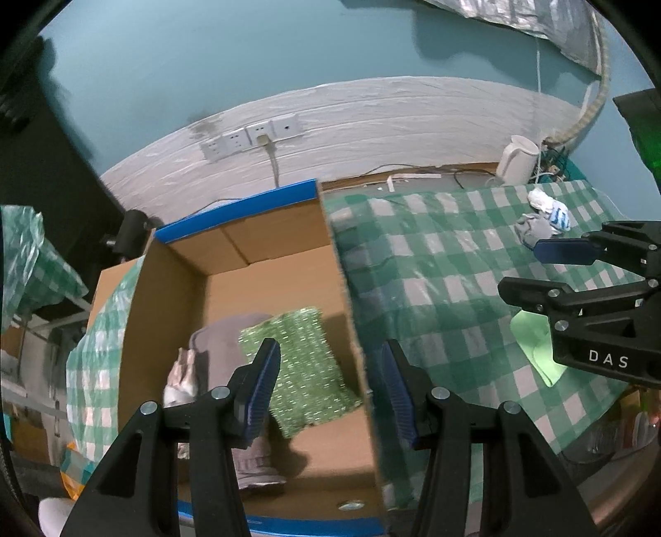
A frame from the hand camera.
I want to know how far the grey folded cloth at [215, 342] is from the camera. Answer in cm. 26.4
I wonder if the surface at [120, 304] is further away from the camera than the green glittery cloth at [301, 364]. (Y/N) Y
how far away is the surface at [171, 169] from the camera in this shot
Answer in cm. 74.5
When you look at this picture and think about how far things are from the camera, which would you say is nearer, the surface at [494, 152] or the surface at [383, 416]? surface at [383, 416]
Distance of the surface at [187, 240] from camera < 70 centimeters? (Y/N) Y
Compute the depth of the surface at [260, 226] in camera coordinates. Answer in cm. 29.1
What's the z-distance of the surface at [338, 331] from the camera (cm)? 28.0
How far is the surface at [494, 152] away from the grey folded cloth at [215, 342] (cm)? 116.3
